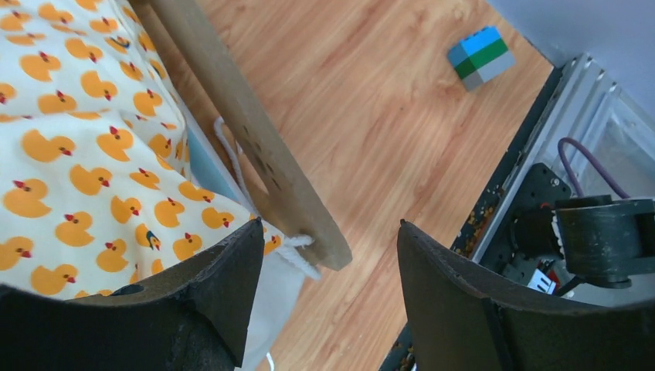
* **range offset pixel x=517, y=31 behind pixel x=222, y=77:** 31.9 cm
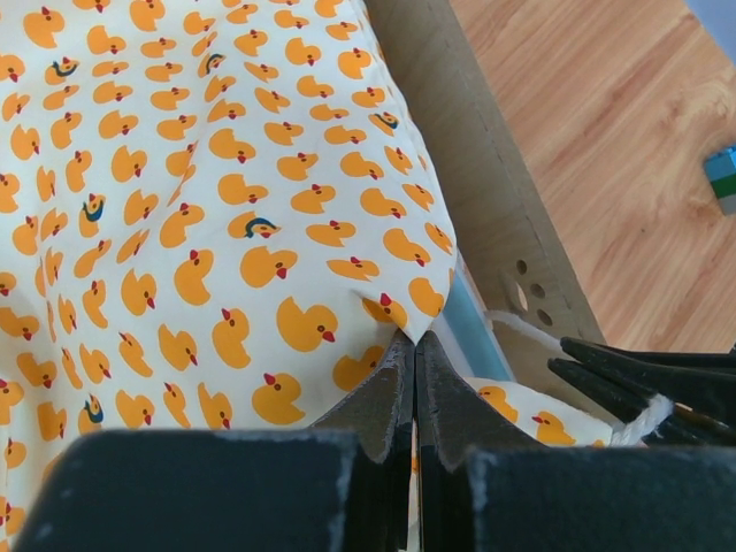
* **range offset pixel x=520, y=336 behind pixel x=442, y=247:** 15.4 cm
